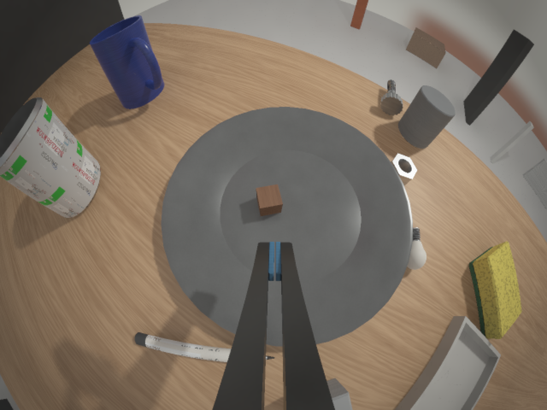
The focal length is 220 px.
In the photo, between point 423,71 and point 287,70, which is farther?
point 423,71

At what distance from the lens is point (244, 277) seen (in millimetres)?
146

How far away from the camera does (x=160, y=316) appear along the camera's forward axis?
13.5 cm

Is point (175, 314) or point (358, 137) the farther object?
point (358, 137)

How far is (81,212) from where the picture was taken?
0.521 ft

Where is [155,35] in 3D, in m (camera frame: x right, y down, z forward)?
(-0.252, -0.364, 0.318)

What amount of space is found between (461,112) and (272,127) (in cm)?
245.0

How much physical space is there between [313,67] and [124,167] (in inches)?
10.60

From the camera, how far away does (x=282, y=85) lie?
23.7 centimetres

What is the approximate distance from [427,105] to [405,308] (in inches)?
7.59

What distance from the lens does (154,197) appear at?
17.3cm

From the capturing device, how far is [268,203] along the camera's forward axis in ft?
0.503

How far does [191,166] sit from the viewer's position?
16.9 cm

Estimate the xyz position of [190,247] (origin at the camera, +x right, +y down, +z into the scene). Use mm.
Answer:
(-59, 30, 145)

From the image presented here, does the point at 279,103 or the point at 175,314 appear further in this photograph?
the point at 279,103

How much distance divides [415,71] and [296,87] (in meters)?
2.419

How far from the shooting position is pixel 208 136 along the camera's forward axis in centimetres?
17.9
